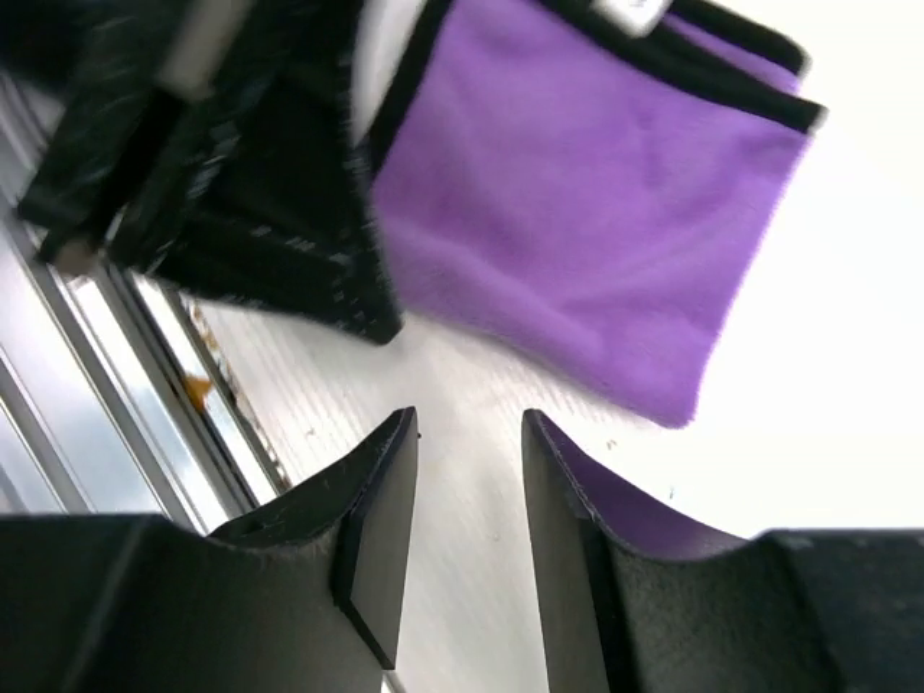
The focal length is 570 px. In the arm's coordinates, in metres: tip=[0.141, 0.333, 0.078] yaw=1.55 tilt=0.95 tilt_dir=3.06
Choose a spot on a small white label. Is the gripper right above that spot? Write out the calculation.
Small white label: at (633, 22)
Spot straight below the gripper: (456, 416)
Error right in the image ≈ 0.064 m
Error up in the image ≈ 0.145 m
Image right, in the arm's axes = (cos(yaw), sin(yaw)) = (cos(1.55), sin(1.55)) = (0.021, 1.000)
Image up, in the arm's axes = (-sin(yaw), cos(yaw)) = (-1.000, 0.021)
Move = error right × image right + error up × image up = 0.064 × (0.021, 1.000) + 0.145 × (-1.000, 0.021) = (-0.144, 0.067) m
New position = tip + move = (0.141, 0.333) + (-0.144, 0.067) = (-0.003, 0.400) m
Length of the move = √((-0.144)² + 0.067²) = 0.159 m
Lined up (within 0.02 m)? 0.159 ≥ 0.02, so no
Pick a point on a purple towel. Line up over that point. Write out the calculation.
Purple towel: at (582, 176)
Spot straight below the gripper: (456, 416)
Error right in the image ≈ 0.044 m
Error up in the image ≈ 0.086 m
Image right, in the arm's axes = (cos(yaw), sin(yaw)) = (cos(1.55), sin(1.55)) = (0.021, 1.000)
Image up, in the arm's axes = (-sin(yaw), cos(yaw)) = (-1.000, 0.021)
Move = error right × image right + error up × image up = 0.044 × (0.021, 1.000) + 0.086 × (-1.000, 0.021) = (-0.085, 0.046) m
New position = tip + move = (0.141, 0.333) + (-0.085, 0.046) = (0.056, 0.379) m
Length of the move = √((-0.085)² + 0.046²) = 0.097 m
Lined up already (within 0.02 m)? 0.097 ≥ 0.02, so no
